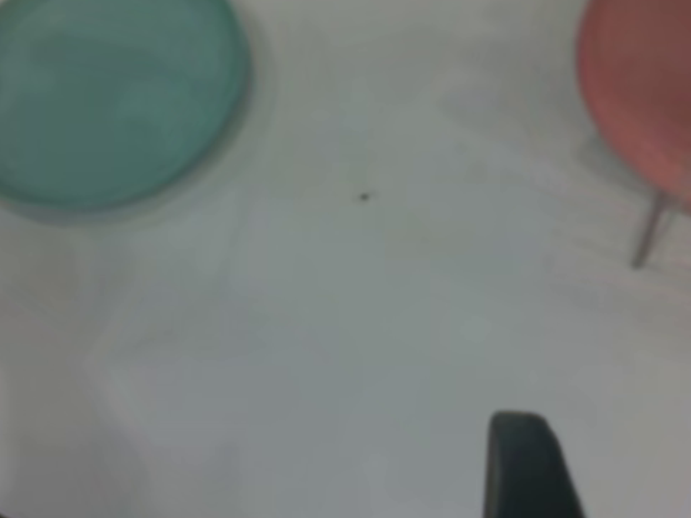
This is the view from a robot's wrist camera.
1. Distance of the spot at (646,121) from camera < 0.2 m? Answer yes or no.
No.
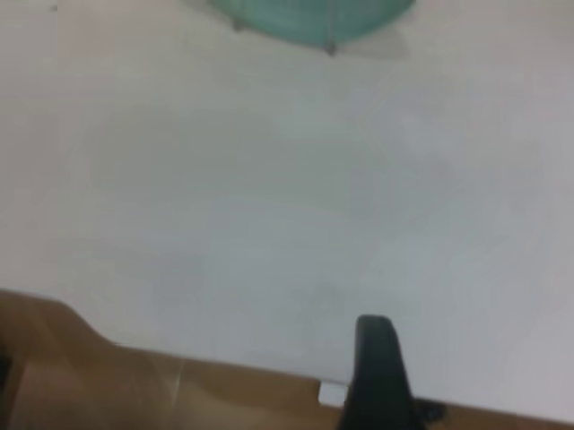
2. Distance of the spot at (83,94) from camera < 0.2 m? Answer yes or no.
No.
